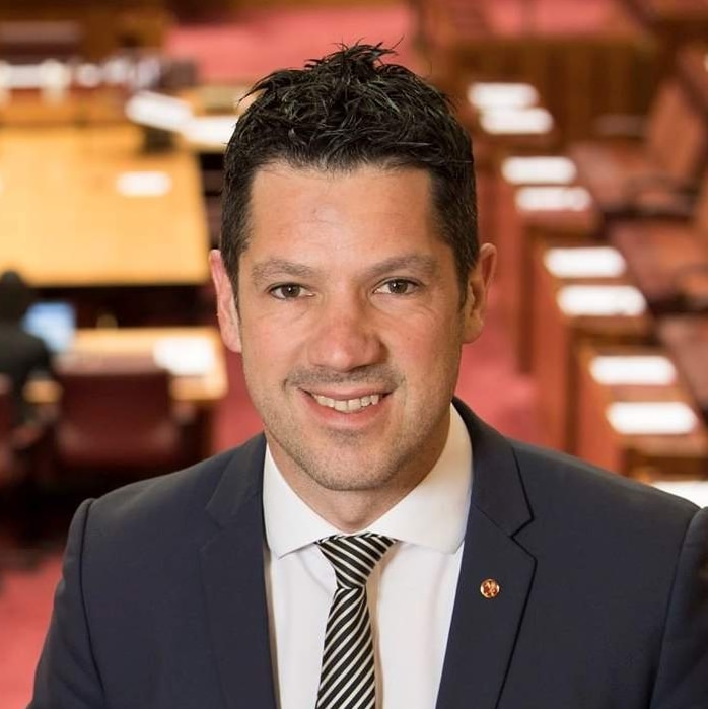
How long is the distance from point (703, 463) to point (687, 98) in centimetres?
451

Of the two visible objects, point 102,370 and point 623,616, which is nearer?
point 623,616

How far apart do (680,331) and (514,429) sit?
129 centimetres

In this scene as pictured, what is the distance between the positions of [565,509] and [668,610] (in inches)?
6.6

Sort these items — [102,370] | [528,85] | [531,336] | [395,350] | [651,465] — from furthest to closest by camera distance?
1. [528,85]
2. [531,336]
3. [102,370]
4. [651,465]
5. [395,350]

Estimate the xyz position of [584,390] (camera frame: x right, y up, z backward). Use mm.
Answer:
(786, -121, -6273)

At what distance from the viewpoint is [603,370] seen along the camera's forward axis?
6.16 m

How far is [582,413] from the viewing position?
6.31 meters

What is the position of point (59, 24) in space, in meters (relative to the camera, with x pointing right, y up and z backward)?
(-2.01, 2.25, -12.58)

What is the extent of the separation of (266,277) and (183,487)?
36 cm

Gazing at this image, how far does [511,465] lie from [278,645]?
0.33 metres

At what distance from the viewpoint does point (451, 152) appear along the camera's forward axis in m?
1.89

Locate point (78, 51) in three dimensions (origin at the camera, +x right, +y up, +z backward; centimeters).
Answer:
(-174, 192, -1163)

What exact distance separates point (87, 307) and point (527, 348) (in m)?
1.99

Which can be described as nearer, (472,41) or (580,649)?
(580,649)

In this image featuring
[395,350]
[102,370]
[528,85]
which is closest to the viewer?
[395,350]

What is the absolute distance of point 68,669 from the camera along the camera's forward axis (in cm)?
201

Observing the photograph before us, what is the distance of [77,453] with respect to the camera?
6.62 metres

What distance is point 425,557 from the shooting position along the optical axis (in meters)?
1.99

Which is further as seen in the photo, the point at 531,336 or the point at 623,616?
the point at 531,336

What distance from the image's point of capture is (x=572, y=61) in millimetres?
11094

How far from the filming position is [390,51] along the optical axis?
1.94 metres

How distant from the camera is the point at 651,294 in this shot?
721cm
